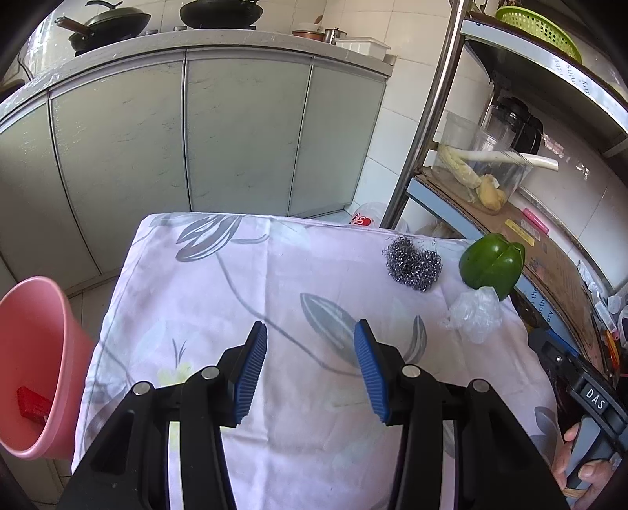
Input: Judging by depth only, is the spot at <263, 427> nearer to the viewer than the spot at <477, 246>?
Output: yes
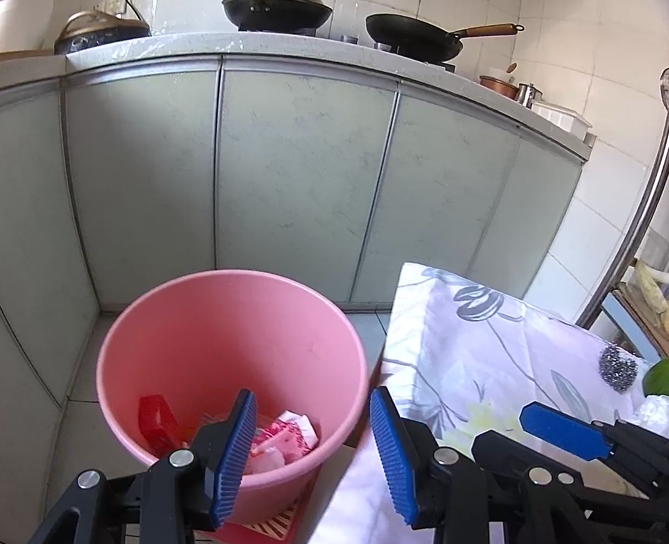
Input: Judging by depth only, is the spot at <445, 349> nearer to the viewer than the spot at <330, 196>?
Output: yes
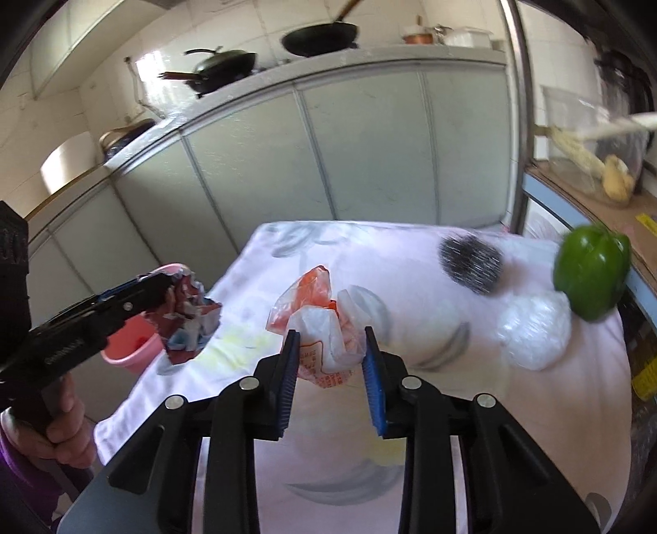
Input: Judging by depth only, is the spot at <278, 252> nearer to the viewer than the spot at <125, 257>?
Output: yes
